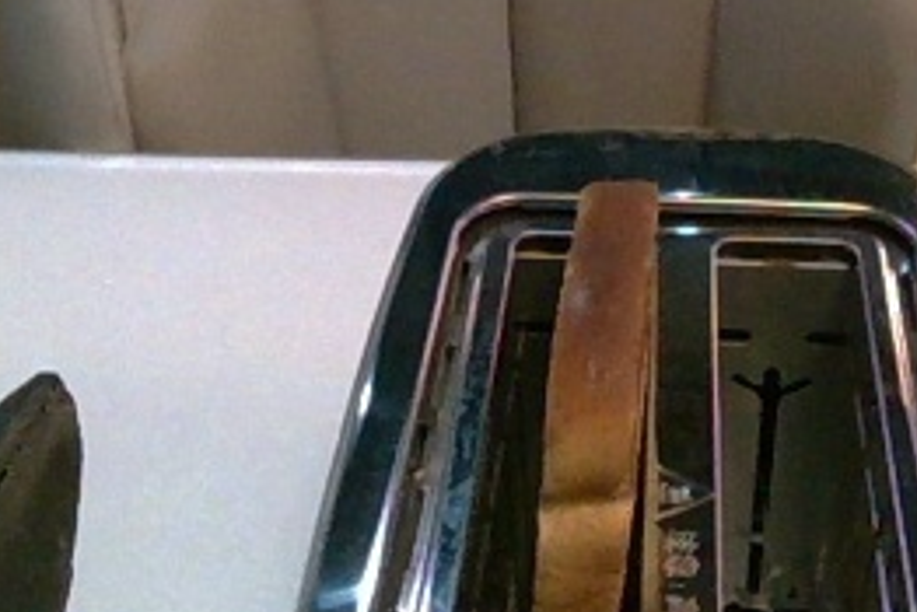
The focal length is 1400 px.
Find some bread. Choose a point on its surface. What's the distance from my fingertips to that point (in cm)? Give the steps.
Where the fingertips would meet: at (644, 432), depth ~ 10.0 cm
Bread: at (610, 299), depth ~ 30.0 cm
Ahead = object depth - fingertip depth = 30.0 - 10.0 = 20.0 cm
Right of the fingertips ~ 0.8 cm
Down from the fingertips ~ 1.6 cm
Distance = sqrt(ahead**2 + right**2 + down**2) = sqrt(20.0**2 + 0.8**2 + 1.6**2) = 20.1 cm
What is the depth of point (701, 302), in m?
0.354
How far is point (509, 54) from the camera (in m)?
0.941
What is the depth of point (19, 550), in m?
0.088
